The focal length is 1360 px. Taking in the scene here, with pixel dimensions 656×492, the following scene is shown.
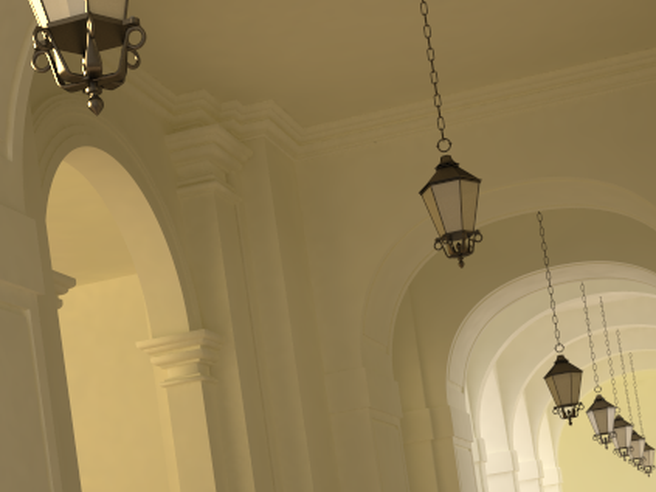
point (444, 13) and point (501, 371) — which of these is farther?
point (501, 371)

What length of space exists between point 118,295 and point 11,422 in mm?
13423

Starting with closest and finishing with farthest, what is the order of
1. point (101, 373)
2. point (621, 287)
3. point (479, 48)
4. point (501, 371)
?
point (479, 48)
point (101, 373)
point (621, 287)
point (501, 371)

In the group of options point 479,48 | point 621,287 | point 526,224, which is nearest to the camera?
point 479,48

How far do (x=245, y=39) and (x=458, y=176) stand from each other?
2.86m

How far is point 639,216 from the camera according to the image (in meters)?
15.1

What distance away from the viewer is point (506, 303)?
19862 millimetres

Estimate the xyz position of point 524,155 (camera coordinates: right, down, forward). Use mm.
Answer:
(2042, -905, 14422)

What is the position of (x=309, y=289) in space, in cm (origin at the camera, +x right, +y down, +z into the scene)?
(-20, 47, 1469)

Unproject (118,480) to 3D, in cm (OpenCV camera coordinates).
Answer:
(-309, 342, 1988)

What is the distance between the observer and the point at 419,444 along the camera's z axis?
18.6 meters

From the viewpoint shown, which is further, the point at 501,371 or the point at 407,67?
the point at 501,371

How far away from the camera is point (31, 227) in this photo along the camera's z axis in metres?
7.77

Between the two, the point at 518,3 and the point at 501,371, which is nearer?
the point at 518,3

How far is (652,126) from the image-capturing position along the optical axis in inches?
555

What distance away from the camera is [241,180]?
14.2 metres

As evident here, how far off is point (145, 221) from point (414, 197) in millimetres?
3318

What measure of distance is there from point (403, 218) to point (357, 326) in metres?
1.24

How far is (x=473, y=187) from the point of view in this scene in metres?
10.8

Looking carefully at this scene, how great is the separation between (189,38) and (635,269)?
335 inches

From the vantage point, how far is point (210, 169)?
534 inches

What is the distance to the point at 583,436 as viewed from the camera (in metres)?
39.8

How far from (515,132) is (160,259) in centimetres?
411
